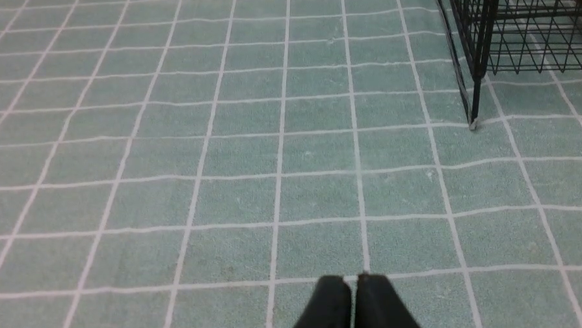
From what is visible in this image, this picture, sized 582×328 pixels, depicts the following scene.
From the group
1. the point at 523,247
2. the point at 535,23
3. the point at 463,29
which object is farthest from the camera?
the point at 535,23

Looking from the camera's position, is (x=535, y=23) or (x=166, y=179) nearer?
(x=166, y=179)

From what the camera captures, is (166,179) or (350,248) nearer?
(350,248)

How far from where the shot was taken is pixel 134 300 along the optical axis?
287 mm

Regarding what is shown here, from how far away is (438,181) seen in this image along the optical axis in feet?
1.09

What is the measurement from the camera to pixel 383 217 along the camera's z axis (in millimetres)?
316

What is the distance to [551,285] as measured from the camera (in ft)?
0.89

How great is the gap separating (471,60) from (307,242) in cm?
16.7

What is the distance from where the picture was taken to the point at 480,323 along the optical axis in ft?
0.85

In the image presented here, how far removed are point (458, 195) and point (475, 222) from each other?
22mm

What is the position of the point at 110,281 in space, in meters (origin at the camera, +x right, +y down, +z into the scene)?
(-0.088, 0.058, 0.297)

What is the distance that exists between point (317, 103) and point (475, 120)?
107 mm

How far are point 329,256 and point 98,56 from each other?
0.28 metres

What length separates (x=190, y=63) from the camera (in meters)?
0.46

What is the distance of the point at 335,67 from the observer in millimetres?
440

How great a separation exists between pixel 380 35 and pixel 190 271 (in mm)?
263

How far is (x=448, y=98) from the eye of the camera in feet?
1.30

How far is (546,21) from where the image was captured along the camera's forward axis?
46.5 centimetres

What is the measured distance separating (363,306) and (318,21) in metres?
0.42

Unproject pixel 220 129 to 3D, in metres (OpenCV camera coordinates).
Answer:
(-0.046, -0.023, 0.391)

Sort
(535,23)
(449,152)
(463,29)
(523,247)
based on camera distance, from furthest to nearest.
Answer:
(535,23) → (463,29) → (449,152) → (523,247)

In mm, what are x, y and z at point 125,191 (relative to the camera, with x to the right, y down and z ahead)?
(-95, 16, 349)

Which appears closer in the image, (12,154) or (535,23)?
(12,154)
